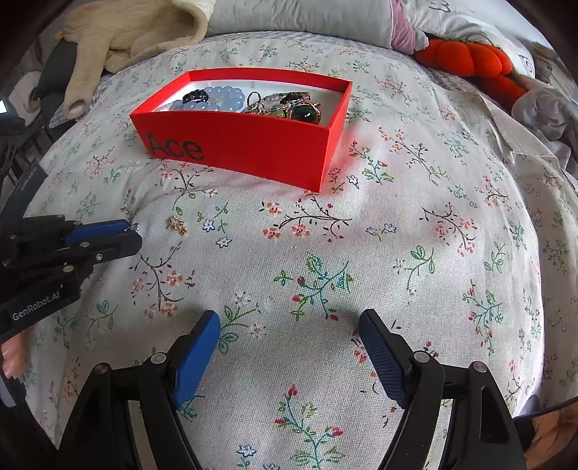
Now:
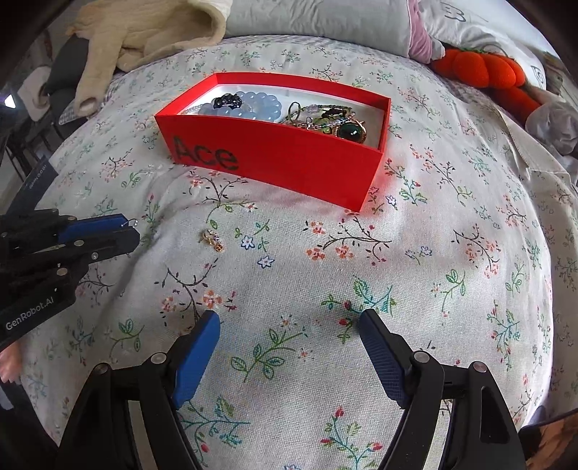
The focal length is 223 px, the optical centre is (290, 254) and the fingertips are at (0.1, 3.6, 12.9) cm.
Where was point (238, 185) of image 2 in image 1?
[204, 174]
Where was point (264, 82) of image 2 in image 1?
[232, 76]
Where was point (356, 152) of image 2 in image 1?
[307, 132]
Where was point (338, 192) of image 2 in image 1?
[295, 173]
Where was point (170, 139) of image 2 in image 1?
[144, 136]
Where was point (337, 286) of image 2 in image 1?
[290, 262]
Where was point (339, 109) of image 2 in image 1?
[295, 94]
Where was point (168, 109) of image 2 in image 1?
[142, 107]
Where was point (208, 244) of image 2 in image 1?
[174, 230]
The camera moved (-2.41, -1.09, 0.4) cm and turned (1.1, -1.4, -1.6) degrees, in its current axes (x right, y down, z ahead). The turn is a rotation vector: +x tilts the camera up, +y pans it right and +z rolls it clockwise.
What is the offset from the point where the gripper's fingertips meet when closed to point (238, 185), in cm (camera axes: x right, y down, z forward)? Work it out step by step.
Same point in image 1: (204, 174)
Lens distortion: too large to triangulate
Estimated depth ≈ 16.2 cm
Right of the camera ≈ -4.0 cm
Down from the camera ≈ -5.3 cm
From the fingertips = (right, down, depth) − fingertips = (-4.0, -5.3, 16.2) − (0.1, 3.6, 12.9) = (-4.1, -8.9, 3.3) cm
Would closing now pinch that exact spot? no
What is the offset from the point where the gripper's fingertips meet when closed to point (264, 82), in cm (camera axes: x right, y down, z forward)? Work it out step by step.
Same point in image 1: (232, 76)
Lens distortion: too large to triangulate
Estimated depth ≈ 16.6 cm
Right of the camera ≈ -2.5 cm
Down from the camera ≈ -16.5 cm
From the fingertips = (right, down, depth) − fingertips = (-2.5, -16.5, 16.6) − (0.1, 3.6, 12.9) = (-2.6, -20.1, 3.7) cm
Would closing now pinch that exact spot? no
